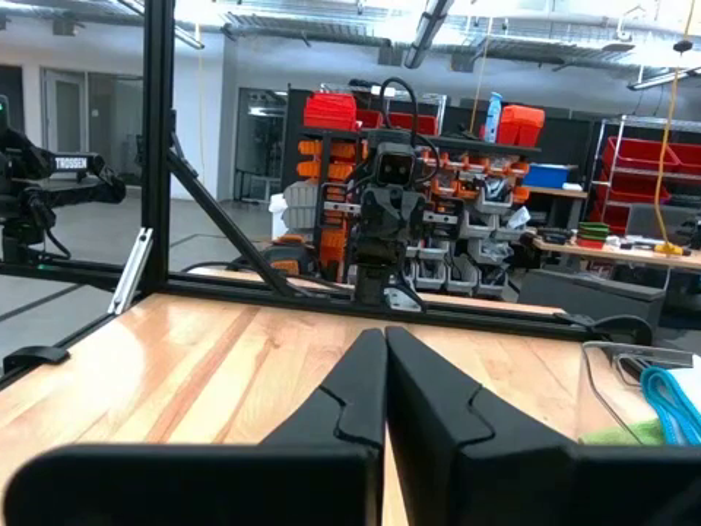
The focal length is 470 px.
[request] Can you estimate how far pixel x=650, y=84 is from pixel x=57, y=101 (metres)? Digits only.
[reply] 6.267
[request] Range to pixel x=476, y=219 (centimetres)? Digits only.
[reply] 245.4
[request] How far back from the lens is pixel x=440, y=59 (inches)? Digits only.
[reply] 198.1
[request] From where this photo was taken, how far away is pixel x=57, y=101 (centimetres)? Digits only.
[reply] 508.3
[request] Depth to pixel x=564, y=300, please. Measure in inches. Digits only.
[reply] 83.8
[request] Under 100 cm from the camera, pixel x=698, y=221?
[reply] no
